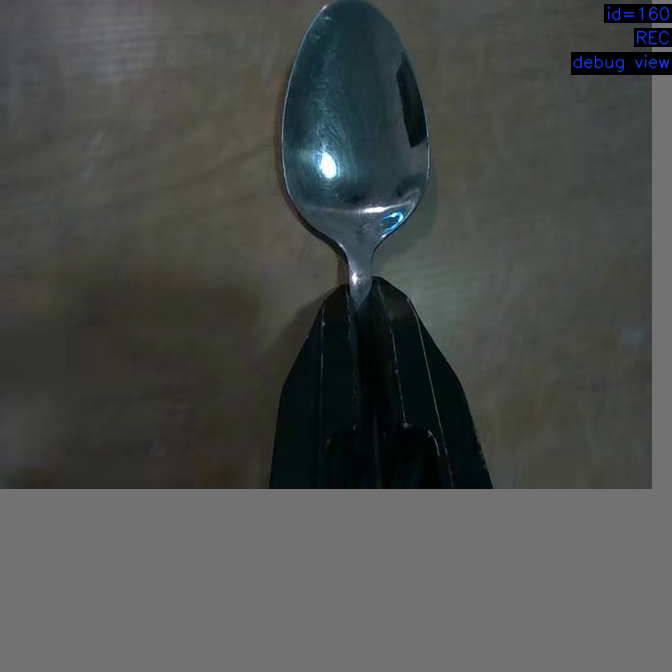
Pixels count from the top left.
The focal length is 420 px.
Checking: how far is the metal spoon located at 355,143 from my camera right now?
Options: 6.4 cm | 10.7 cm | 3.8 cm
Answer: 10.7 cm
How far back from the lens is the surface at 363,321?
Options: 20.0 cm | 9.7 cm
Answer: 9.7 cm
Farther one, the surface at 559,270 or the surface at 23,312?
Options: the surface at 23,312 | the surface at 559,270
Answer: the surface at 559,270
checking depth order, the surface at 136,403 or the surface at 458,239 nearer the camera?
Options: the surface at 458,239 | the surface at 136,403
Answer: the surface at 136,403
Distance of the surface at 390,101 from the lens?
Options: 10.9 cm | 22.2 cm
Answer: 10.9 cm
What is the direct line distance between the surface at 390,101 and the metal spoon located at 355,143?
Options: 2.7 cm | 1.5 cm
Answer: 1.5 cm
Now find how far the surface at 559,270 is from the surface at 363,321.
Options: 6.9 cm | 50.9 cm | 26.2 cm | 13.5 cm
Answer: 6.9 cm
